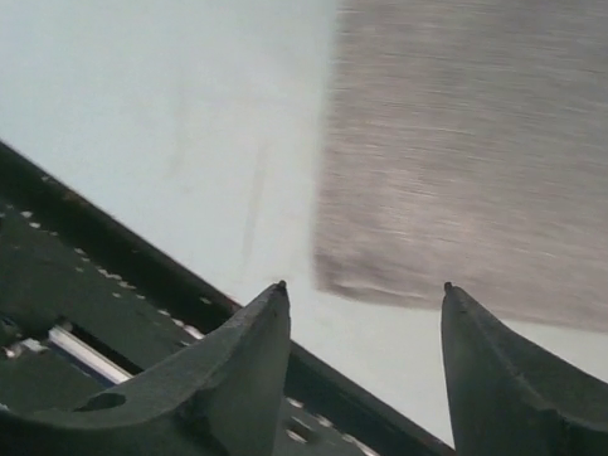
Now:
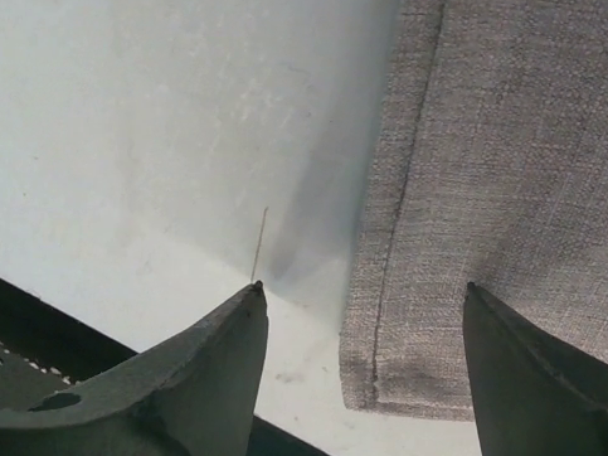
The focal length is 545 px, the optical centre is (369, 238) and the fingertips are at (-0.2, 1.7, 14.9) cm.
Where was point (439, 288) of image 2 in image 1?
[379, 199]
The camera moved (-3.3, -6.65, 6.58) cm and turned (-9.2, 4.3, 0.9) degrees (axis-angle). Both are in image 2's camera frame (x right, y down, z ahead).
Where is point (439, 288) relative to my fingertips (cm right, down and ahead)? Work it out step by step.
Match in image 1: (379, 199)
Lens distortion: small
Without the rotation = (379, 199) rotated by (9.2, -4.3, -0.9) degrees = (336, 109)
Disparity in y = 109 − 288 = -179 px
Pixels from centre = 109 − 238 = -129 px
Depth = (focal length × move down − pixels from centre × move ahead) / disparity = (545 × (-6.65) − (-129) × 6.58) / (-179) = (-3624.25 − (-848.82)) / (-179) = -2775.43 / (-179) = 15.5 cm
Right of the camera = (x − centre x) × depth / focal length = (439 − 369) × 15.5 / 545 = 2.0 cm
Down from the camera = (y − centre y) × depth / focal length = (288 − 238) × 15.5 / 545 = 1.4 cm
Offset = (right, down, depth) − fingertips = (2.0, 1.4, 15.5) − (-0.2, 1.7, 14.9) = (2.2, -0.3, 0.6) cm
Would the fingertips close on that exact spot? maybe
